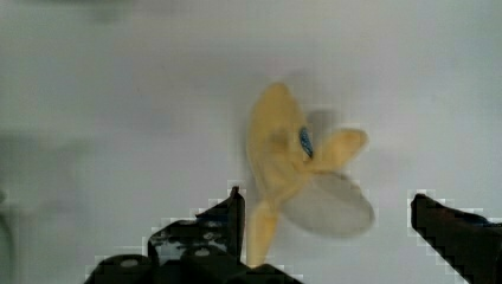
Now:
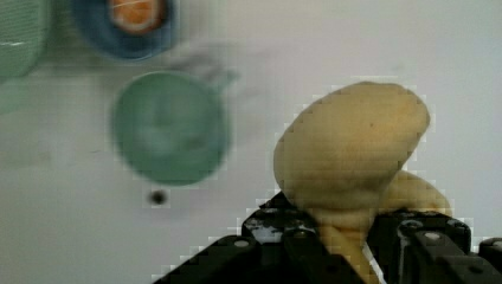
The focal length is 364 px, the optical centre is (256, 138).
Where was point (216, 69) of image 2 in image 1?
out of view
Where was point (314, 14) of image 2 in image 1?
out of view
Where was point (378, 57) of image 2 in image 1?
out of view
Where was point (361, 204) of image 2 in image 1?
moved
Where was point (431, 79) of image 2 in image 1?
out of view
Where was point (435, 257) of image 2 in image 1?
on the gripper
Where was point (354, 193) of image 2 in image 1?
moved
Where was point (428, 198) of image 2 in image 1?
moved
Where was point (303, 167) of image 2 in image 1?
moved
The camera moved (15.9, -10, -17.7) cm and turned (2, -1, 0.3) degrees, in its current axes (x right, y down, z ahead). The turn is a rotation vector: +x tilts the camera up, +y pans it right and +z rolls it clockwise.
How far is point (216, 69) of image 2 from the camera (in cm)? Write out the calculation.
Match in image 1: out of view, so can't triangulate
Depth ≈ 46.6 cm
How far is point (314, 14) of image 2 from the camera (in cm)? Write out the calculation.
Match in image 1: out of view, so can't triangulate
Depth ≈ 47.4 cm
